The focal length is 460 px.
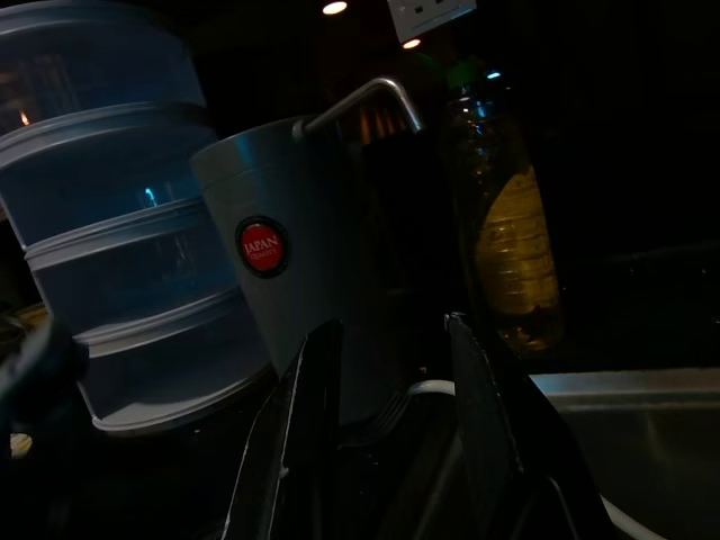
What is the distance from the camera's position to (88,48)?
0.431m

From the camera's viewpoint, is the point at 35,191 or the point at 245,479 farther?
the point at 35,191

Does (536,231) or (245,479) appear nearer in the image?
(245,479)

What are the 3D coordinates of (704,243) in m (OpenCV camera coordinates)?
(0.299, -0.014, 0.387)

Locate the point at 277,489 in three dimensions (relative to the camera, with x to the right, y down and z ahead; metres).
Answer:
(-0.011, 0.032, 0.062)

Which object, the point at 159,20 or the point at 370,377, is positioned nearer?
the point at 370,377

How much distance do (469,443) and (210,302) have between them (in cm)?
40.5

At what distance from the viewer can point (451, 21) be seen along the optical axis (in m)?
0.425

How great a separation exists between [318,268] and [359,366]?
0.271 feet

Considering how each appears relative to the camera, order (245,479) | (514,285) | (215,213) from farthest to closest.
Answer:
(514,285) → (215,213) → (245,479)

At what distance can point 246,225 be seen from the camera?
0.328 metres

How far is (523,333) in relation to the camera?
40.8 centimetres

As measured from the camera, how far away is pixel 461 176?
0.404 metres

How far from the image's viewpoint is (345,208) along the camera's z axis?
33.9 centimetres

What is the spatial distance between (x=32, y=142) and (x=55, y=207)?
0.072m

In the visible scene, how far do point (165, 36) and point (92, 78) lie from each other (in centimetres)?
9.1

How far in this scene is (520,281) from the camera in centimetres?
40.4

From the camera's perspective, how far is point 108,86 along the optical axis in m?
0.458

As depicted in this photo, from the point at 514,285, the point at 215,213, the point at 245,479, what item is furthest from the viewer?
the point at 514,285

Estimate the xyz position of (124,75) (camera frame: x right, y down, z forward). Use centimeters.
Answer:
(-24.4, -19.1, 46.7)

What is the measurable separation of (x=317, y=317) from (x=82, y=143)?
0.282 m

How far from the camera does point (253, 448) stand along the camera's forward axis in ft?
0.226

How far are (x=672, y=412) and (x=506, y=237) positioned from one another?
0.591ft
